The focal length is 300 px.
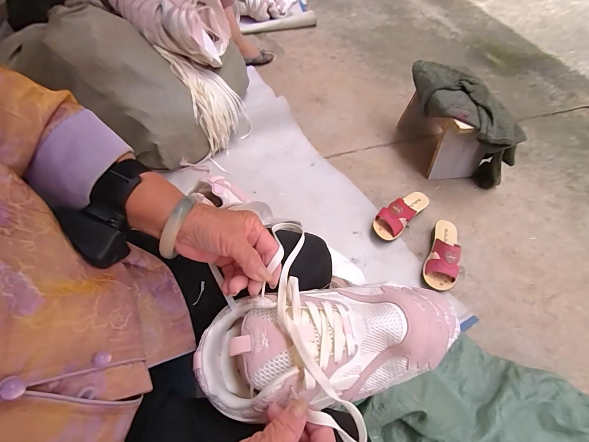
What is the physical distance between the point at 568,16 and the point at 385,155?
1.954 meters

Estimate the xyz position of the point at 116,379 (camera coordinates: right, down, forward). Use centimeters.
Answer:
(-12.2, 10.9, 20.4)

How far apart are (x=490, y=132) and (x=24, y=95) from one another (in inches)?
37.21

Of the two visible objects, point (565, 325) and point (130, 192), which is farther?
point (565, 325)

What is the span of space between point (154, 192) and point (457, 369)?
2.326 ft

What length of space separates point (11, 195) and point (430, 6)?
237.8 cm

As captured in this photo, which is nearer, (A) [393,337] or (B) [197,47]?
(A) [393,337]

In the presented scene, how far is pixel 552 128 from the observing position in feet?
3.983

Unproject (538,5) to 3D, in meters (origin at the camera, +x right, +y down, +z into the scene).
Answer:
(1.535, -1.357, 1.876)

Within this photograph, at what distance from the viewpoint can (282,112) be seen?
1.162 m

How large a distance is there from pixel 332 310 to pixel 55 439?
227mm

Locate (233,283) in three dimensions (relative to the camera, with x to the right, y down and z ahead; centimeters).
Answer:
(-6.2, 6.2, 29.9)

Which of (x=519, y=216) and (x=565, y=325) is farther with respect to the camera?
(x=519, y=216)

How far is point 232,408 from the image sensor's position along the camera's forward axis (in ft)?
0.922

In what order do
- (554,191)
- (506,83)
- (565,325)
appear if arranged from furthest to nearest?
(506,83), (554,191), (565,325)

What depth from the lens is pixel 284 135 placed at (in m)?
1.125

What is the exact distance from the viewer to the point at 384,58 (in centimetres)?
150.1

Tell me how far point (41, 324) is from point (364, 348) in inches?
10.35

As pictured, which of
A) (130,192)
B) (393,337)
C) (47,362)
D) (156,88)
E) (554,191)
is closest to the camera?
(47,362)

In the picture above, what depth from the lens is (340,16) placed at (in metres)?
1.756

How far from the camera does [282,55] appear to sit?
1.463 m

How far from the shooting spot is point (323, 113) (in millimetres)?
1252

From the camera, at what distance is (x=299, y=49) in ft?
4.997
